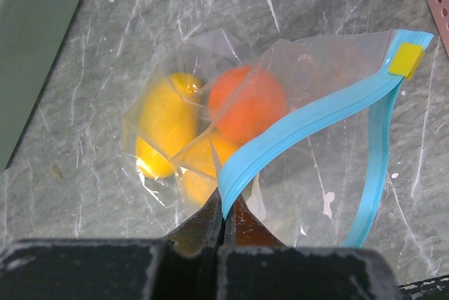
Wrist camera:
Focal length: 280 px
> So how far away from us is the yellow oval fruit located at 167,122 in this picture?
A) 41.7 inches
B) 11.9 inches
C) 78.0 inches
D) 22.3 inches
B) 11.9 inches
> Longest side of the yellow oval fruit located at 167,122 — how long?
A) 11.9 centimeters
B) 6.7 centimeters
A) 11.9 centimeters
